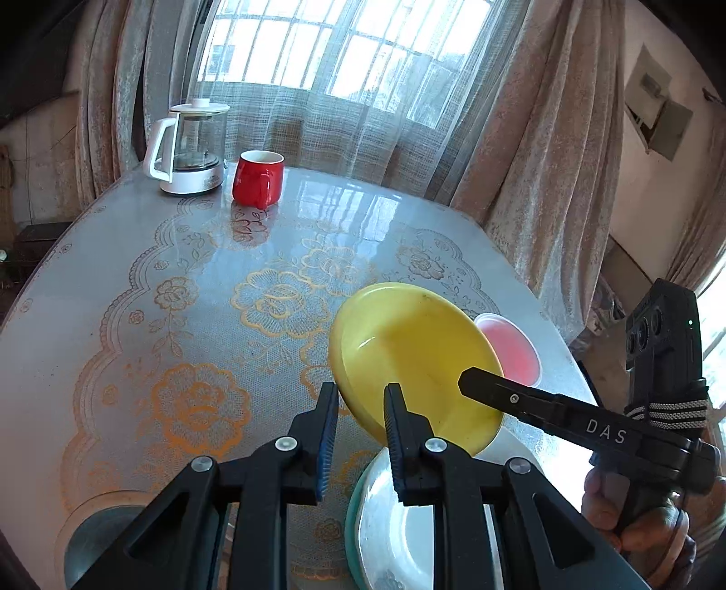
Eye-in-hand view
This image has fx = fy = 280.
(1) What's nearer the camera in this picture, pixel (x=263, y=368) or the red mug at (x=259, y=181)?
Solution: pixel (x=263, y=368)
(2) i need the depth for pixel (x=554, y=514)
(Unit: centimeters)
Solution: 4.4 centimeters
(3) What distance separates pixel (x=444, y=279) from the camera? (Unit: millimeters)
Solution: 466 millimeters
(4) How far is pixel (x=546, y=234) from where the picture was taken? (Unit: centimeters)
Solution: 80.4 centimeters
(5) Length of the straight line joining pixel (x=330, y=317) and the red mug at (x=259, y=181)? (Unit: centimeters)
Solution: 26.5 centimeters
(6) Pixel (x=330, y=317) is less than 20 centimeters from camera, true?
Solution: no
